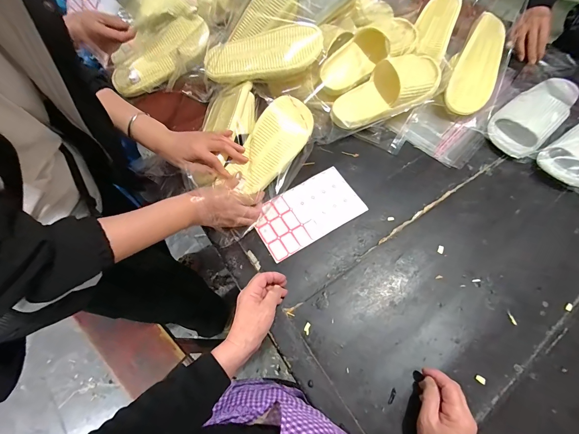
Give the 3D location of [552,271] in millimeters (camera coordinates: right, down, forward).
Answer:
(458, 95, 511)

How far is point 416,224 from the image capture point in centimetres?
55.7

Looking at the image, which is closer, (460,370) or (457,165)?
(460,370)

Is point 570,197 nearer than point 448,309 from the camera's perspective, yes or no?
No

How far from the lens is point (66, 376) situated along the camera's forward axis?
50.19 inches

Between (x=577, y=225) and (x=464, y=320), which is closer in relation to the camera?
(x=464, y=320)

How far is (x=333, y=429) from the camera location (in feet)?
0.912

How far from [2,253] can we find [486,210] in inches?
28.47

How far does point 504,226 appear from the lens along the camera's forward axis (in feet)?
1.810

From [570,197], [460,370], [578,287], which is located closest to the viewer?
[460,370]

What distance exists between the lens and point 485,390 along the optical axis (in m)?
0.435

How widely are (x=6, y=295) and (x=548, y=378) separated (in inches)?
28.02

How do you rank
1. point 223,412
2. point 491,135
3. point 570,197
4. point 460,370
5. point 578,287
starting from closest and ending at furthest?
point 223,412 < point 460,370 < point 578,287 < point 570,197 < point 491,135

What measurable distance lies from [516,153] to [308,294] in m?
0.515

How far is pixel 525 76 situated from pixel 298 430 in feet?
2.923

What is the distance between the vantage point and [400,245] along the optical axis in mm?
538

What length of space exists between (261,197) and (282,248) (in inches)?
4.28

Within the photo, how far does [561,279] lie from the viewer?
50.4cm

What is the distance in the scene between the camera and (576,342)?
1.539ft

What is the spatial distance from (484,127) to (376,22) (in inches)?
13.09

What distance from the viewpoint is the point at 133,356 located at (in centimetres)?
83.3

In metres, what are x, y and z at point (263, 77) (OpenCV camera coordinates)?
(-0.055, -0.299, 0.629)

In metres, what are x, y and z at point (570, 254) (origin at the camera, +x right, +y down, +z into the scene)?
(0.502, 0.066, 0.525)
